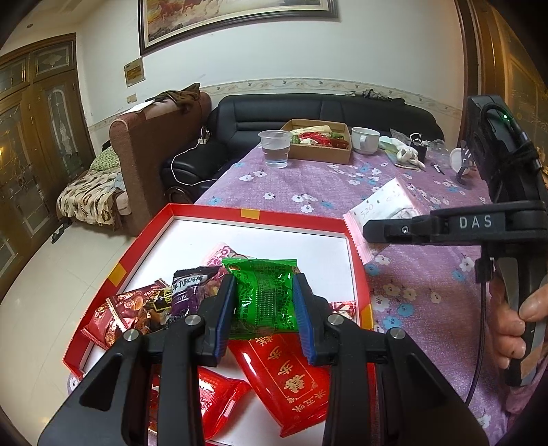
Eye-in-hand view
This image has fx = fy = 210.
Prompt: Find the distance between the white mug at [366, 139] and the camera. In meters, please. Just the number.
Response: 0.488

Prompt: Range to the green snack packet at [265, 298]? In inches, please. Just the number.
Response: 4.2

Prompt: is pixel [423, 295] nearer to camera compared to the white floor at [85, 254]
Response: Yes.

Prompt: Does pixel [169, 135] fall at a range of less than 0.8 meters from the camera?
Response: No.

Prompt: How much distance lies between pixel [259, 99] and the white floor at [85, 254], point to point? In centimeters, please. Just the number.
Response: 195.2

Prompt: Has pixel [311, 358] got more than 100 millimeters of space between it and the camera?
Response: No.

